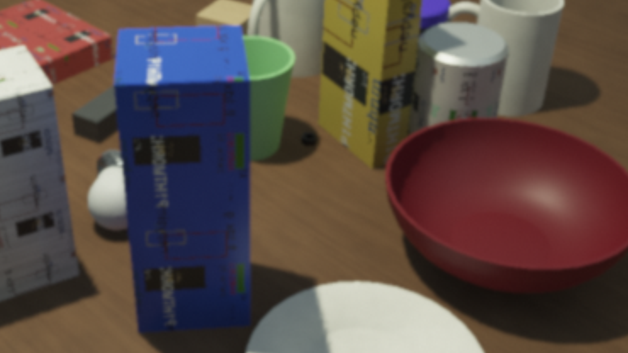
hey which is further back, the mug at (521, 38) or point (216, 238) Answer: My answer is the mug at (521, 38).
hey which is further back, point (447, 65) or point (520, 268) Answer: Point (447, 65).
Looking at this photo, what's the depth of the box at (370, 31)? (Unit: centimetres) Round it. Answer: 72 cm.
